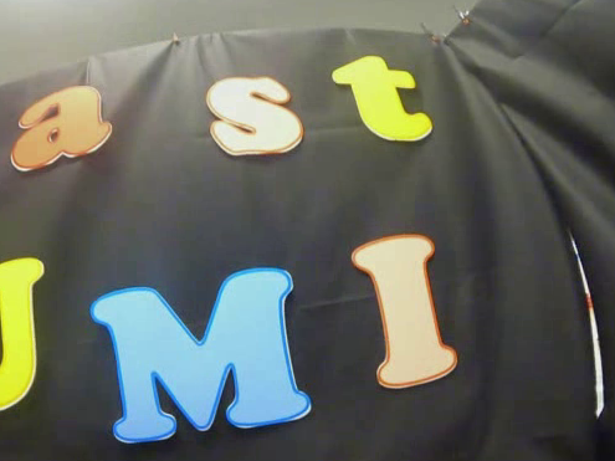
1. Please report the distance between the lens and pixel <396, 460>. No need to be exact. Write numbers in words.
Sixty centimetres
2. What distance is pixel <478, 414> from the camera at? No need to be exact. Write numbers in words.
Sixty-five centimetres
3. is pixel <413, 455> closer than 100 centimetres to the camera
Yes
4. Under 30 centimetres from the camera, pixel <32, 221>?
No
